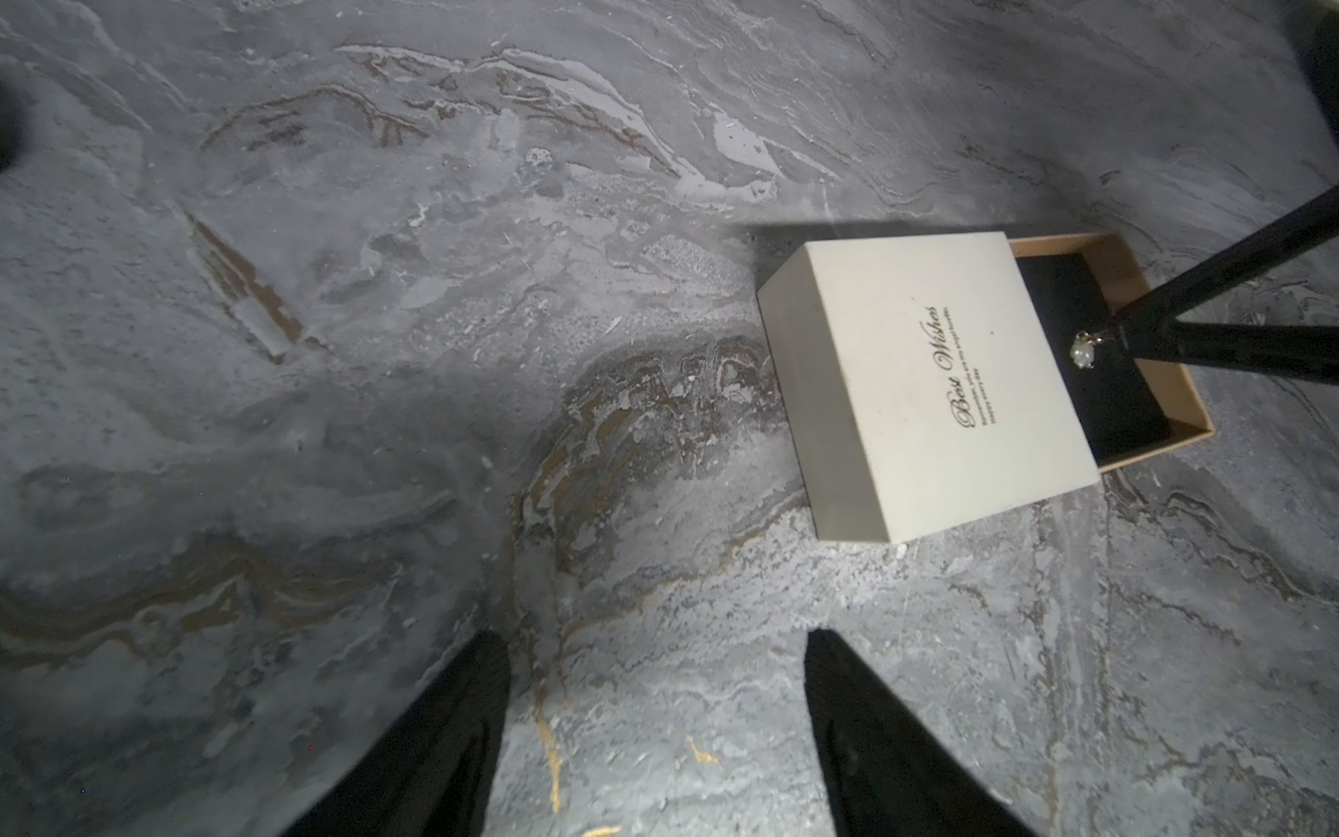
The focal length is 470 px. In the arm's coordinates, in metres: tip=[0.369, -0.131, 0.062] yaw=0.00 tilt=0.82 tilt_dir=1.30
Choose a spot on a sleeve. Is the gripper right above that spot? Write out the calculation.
Sleeve: at (913, 378)
Where the gripper would land: (613, 627)
Offset right in the picture ≈ 0.089 m
Offset up in the picture ≈ 0.071 m
Picture right, in the arm's axes = (cos(yaw), sin(yaw)) = (cos(0.00), sin(0.00)) = (1.000, 0.000)
Picture up, in the arm's axes = (-sin(yaw), cos(yaw)) = (0.000, 1.000)
Move = offset right × picture right + offset up × picture up = 0.089 × (1.000, 0.000) + 0.071 × (0.000, 1.000) = (0.089, 0.071) m
Goal = tip + move = (0.369, -0.131) + (0.089, 0.071) = (0.458, -0.060) m
Length of the move = √(0.089² + 0.071²) = 0.114 m
Lined up (within 0.02 m)? 0.114 ≥ 0.02, so no
